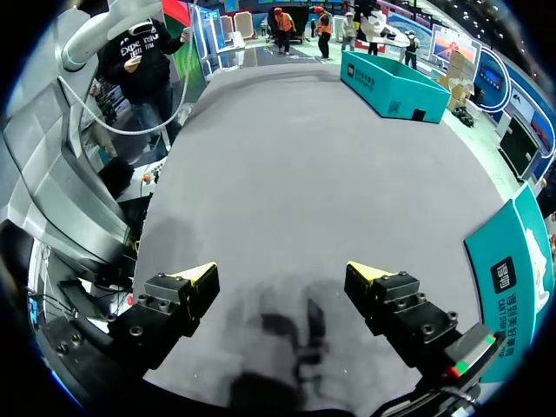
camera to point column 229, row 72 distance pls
825 millimetres
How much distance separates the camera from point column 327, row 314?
194 millimetres
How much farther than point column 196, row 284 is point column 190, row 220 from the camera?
205 millimetres
